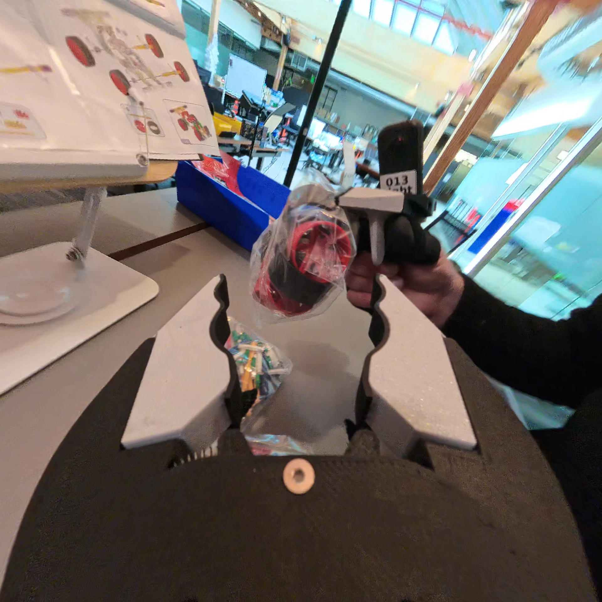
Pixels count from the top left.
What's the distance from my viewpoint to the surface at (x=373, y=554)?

roughly 4.0 centimetres

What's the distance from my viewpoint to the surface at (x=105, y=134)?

roughly 24.9 centimetres

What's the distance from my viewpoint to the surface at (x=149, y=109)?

roughly 29.8 centimetres

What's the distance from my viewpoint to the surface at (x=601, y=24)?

roughly 206.9 centimetres

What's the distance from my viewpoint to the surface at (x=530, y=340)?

roughly 32.9 centimetres

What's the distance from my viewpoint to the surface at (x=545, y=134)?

roughly 423.2 centimetres

